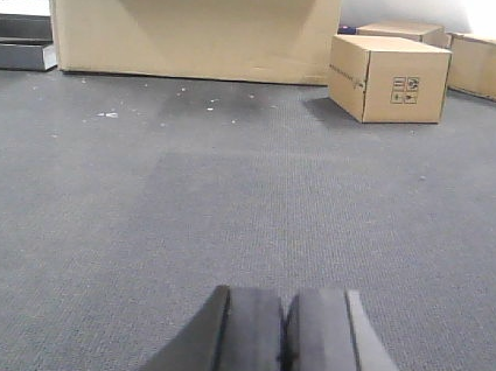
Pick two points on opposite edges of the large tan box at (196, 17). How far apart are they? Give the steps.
Physical size ≈ 44.2 cm
Endpoints: (54, 17), (337, 17)
Apparent size = 337 - 54 = 283 px
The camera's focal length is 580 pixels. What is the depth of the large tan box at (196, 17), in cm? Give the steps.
Depth = focal length · physical size / apparent size = 580 · 44.2 / 283 = 90.6 cm
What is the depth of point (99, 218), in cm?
46.3
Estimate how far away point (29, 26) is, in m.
1.003
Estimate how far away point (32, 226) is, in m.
0.444
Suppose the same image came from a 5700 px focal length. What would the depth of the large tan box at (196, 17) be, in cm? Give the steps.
Depth = focal length · physical size / apparent size = 5700 · 44.2 / 283 = 890.2 cm
